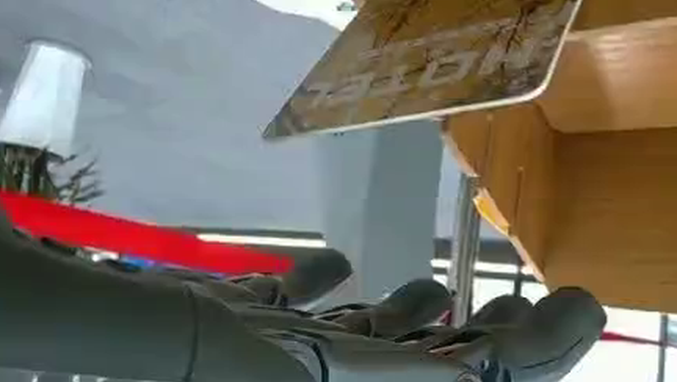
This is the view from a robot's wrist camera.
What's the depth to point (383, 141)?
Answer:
48.9 inches
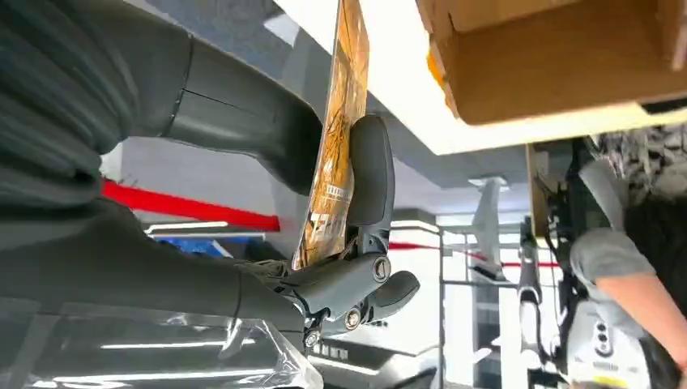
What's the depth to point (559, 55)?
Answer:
7.1 inches
